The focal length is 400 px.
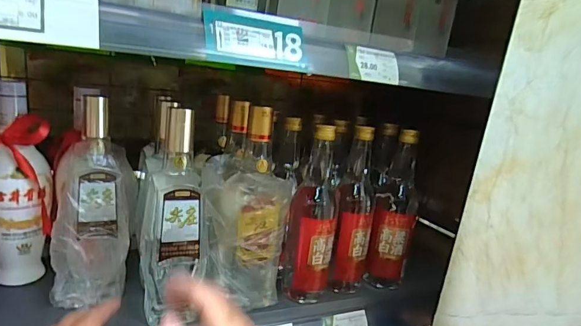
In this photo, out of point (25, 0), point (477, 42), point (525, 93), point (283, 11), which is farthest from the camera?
point (477, 42)

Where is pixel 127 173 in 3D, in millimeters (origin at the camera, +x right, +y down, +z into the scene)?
(-208, 14, 498)

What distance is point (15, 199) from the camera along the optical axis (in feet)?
1.529

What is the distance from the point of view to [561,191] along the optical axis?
402 millimetres

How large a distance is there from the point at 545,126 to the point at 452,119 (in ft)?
1.211

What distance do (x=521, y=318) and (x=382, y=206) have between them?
0.227 metres

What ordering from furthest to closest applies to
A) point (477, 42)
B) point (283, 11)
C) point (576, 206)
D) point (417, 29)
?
point (477, 42) → point (417, 29) → point (283, 11) → point (576, 206)

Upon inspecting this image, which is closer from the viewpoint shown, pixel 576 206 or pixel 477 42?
pixel 576 206

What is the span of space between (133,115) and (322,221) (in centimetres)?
41.2

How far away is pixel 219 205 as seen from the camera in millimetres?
482

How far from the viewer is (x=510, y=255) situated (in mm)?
448

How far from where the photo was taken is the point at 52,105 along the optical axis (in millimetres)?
653

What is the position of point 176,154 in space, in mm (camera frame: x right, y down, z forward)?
(-129, -10, 442)

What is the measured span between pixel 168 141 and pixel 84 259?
18.0 centimetres

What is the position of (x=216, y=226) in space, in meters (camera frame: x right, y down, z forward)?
(-0.092, 0.079, 0.487)

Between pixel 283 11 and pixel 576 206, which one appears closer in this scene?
pixel 576 206

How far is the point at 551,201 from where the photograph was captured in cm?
40.9

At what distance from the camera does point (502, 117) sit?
0.455 m

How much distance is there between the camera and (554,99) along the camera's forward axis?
407mm

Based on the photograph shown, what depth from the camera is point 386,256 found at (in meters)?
0.612

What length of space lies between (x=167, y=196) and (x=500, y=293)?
389mm

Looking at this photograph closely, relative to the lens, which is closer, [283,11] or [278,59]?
[278,59]

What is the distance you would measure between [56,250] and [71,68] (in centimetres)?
33.7
